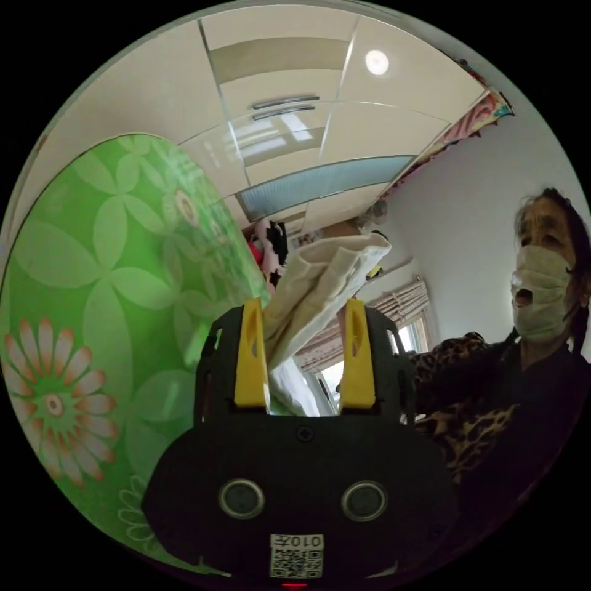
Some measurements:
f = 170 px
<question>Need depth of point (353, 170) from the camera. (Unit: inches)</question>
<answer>45.1 in</answer>
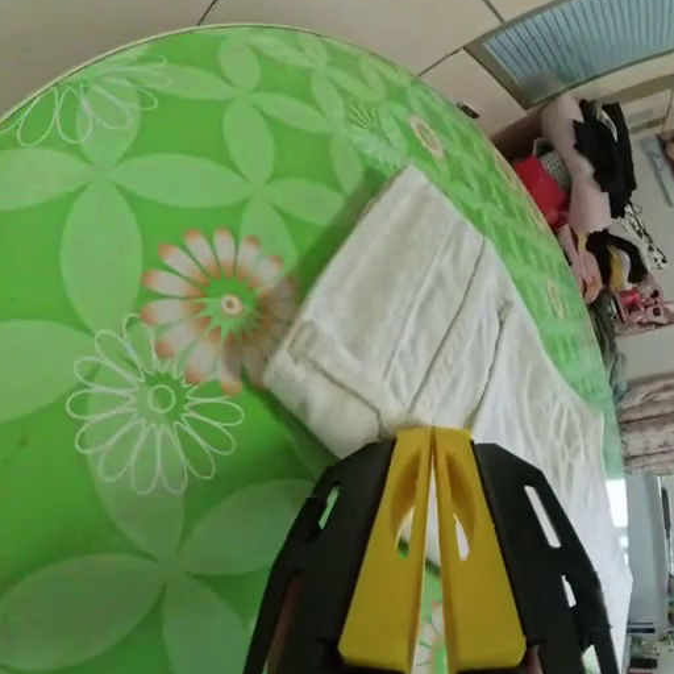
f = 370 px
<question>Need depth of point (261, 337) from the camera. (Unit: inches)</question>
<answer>6.8 in</answer>
